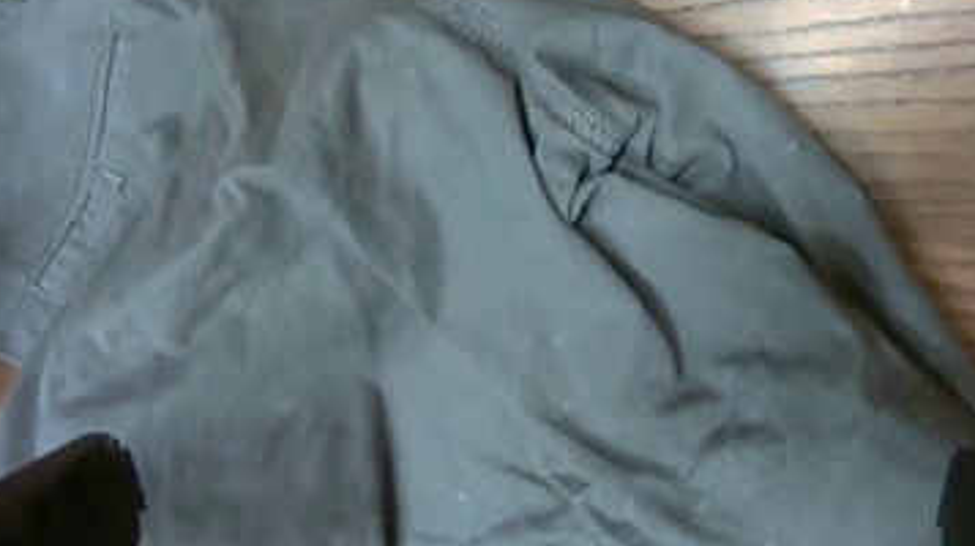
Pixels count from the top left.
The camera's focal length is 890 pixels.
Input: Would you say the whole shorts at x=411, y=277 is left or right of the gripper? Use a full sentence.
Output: With respect to the fingers, the whole shorts are located on the left.
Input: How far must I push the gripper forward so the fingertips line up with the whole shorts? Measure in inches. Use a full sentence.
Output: Ignoring sideways offset, the whole shorts are ahead of the fingertips along the tool axis by 8.9 inches.
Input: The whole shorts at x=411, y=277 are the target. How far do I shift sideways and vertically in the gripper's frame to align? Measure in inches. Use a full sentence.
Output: To line the gripper up with the whole shorts at x=411, y=277 in its own frame, it should move 2.0 inches left and 4.5 inches down.
